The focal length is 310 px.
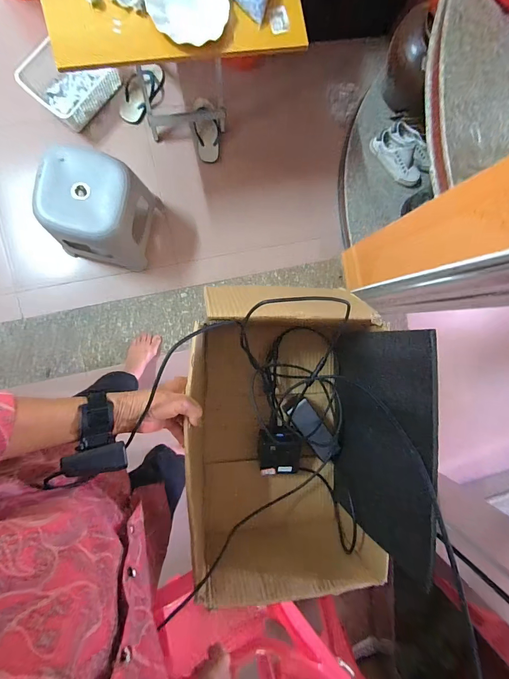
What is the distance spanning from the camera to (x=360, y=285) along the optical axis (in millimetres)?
1198

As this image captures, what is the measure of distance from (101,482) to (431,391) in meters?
0.473

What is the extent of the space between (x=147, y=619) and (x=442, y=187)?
986mm

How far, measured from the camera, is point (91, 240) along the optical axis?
0.961 meters

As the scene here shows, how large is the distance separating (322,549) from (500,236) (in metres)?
0.724

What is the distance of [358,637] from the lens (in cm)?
135.6

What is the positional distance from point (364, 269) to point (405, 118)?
0.631 meters

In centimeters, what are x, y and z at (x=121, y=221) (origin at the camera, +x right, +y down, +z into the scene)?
(-41.8, -37.2, 96.2)

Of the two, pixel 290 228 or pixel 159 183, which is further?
pixel 290 228

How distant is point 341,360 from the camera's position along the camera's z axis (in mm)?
591

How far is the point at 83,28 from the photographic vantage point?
689mm

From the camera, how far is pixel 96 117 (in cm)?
115.1

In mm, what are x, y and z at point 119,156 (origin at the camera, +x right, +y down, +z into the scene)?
(-521, -709, 1182)

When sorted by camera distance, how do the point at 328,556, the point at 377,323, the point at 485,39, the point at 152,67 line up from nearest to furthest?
the point at 377,323 < the point at 328,556 < the point at 485,39 < the point at 152,67

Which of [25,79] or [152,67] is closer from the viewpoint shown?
[25,79]

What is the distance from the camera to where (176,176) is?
122.8cm

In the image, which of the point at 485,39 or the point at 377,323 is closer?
the point at 377,323

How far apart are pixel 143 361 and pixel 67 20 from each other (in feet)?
3.152

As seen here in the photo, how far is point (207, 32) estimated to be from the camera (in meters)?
0.701

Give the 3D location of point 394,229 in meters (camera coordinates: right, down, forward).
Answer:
(0.421, -0.329, 0.918)

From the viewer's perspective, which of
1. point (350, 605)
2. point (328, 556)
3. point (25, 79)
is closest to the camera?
point (328, 556)

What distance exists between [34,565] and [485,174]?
35.88 inches

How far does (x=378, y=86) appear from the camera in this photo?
1.247m
